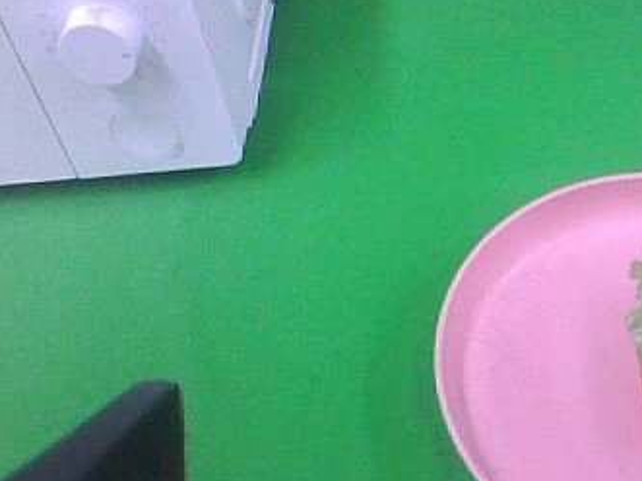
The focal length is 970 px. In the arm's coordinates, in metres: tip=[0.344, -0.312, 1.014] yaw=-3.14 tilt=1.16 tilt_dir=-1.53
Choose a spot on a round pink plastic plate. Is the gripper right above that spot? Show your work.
Round pink plastic plate: pixel (542, 377)
Going straight down, the gripper lands: below the image
Offset right in the image ~ 0.020 m
Offset up in the image ~ 0.193 m
Image right, in the arm's axes = (cos(yaw), sin(yaw)) = (cos(-3.14), sin(-3.14)) = (-1.000, -0.002)
Image up, in the arm's axes = (-sin(yaw), cos(yaw)) = (0.002, -1.000)
Move = offset right * image right + offset up * image up = 0.020 * (-1.000, -0.002) + 0.193 * (0.002, -1.000) = (-0.020, -0.193) m
New position = tip + move = (0.344, -0.312) + (-0.020, -0.193) = (0.324, -0.505) m
Length of the move = sqrt((-0.020)**2 + (-0.193)**2) = 0.194 m
Lined up (within 0.02 m)? 0.194 >= 0.02, so no
